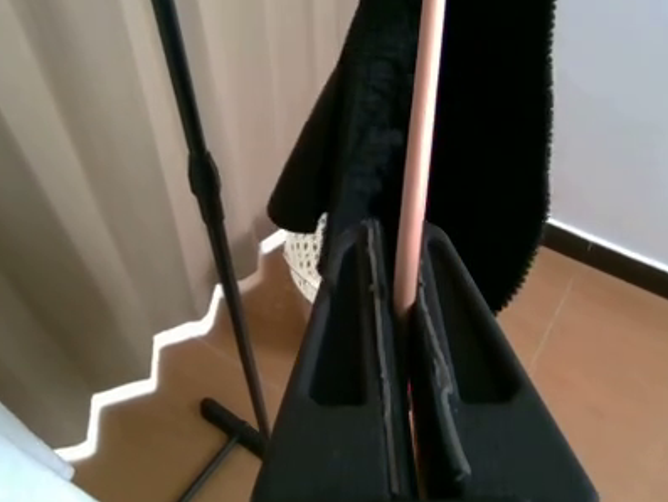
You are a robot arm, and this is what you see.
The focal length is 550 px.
Prompt: Which one is closer to the lens, the point at x=206, y=314 or the point at x=118, y=238, in this image?
Response: the point at x=118, y=238

Prompt: Which one is closer to the lens, the point at x=100, y=386 or the point at x=26, y=322, in this image?
Response: the point at x=26, y=322

Prompt: Which one is closer to the lens, the point at x=142, y=250 or the point at x=116, y=393, in this image?
Response: the point at x=142, y=250

Prompt: what is distance of the point at x=110, y=341 to the camera
Give it in m.
Response: 1.191m

Prompt: I'd like to know the distance between the point at x=118, y=238 and the point at x=110, y=341. Give it in m.
Response: 0.265m

Prompt: What is the Euclidean distance between the point at x=116, y=393 and the point at x=142, y=250? Give it in m.
Response: 0.404m

